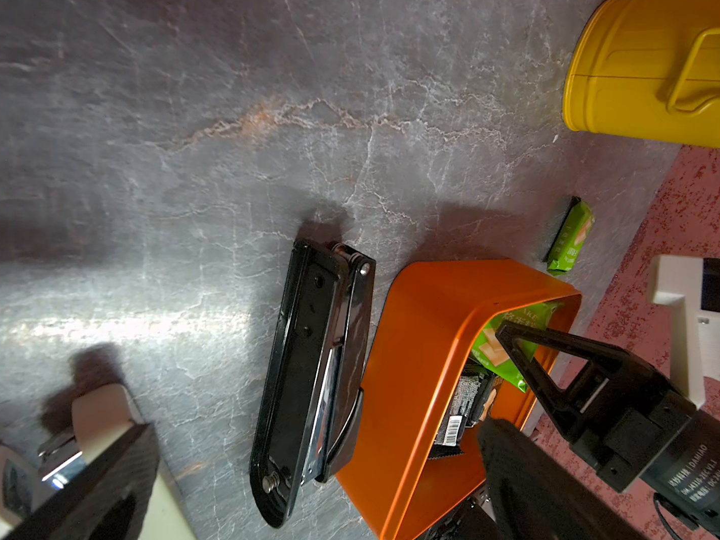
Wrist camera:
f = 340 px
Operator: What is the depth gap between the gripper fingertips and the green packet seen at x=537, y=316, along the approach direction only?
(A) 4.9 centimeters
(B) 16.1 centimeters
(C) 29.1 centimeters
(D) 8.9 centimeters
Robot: B
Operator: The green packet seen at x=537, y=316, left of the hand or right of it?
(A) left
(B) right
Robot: B
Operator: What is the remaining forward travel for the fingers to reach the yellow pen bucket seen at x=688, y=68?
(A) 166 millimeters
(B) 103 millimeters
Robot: A
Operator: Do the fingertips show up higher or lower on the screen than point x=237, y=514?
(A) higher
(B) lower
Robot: A
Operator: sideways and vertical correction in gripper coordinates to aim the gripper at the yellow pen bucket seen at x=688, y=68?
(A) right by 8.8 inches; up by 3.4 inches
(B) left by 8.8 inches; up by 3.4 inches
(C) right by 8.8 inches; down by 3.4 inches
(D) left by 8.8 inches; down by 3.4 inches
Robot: A
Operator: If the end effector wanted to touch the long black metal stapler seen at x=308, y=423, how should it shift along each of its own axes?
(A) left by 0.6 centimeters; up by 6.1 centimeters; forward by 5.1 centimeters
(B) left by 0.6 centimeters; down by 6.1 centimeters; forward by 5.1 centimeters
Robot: B
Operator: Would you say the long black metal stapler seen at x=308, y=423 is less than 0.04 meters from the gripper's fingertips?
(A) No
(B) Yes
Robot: A
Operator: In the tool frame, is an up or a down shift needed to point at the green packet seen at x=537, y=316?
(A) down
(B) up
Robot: A
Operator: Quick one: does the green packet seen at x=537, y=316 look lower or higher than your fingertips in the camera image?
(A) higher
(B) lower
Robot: A
